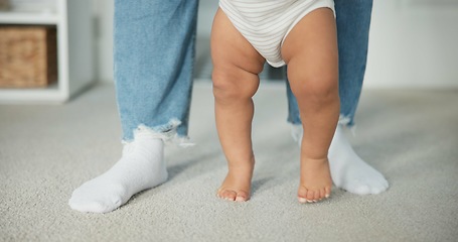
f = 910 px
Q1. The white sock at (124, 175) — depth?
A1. 159.8 cm

